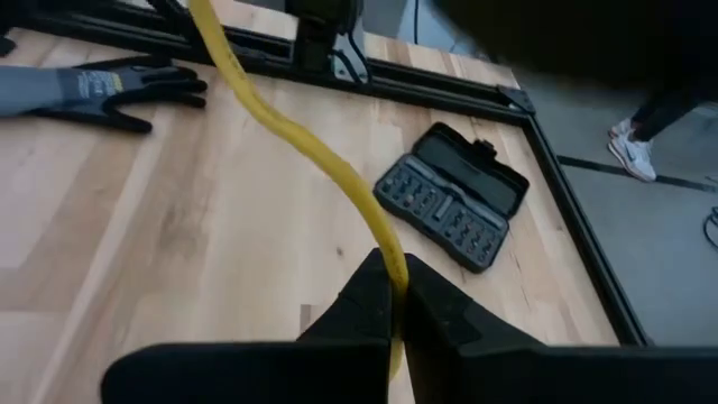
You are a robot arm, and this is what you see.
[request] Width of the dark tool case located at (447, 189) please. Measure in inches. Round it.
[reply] I'd put it at 6 inches.
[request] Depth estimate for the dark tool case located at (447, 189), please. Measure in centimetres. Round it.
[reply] About 44 centimetres.
